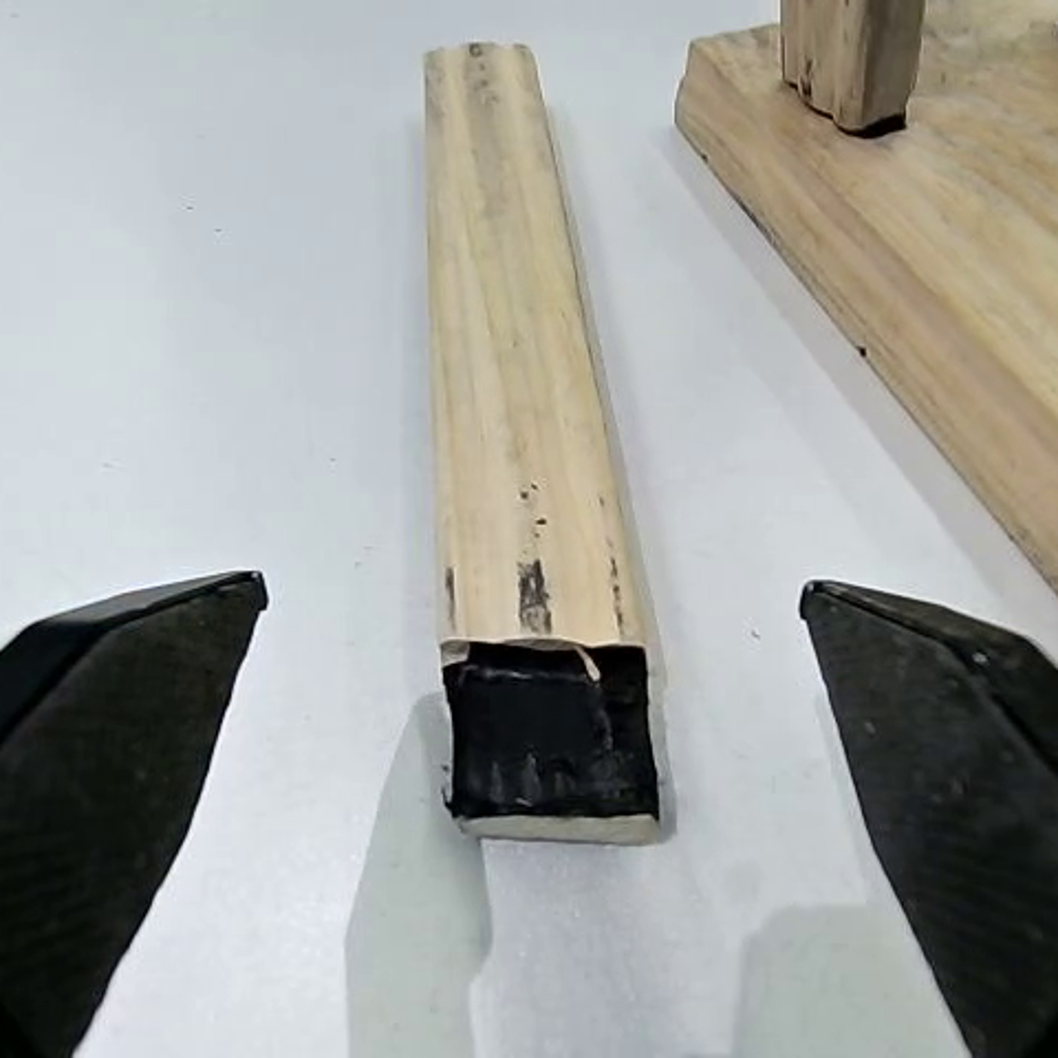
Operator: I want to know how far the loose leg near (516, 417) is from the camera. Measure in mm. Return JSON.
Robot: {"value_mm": 132}
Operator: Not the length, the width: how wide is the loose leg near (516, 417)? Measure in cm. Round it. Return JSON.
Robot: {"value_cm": 4}
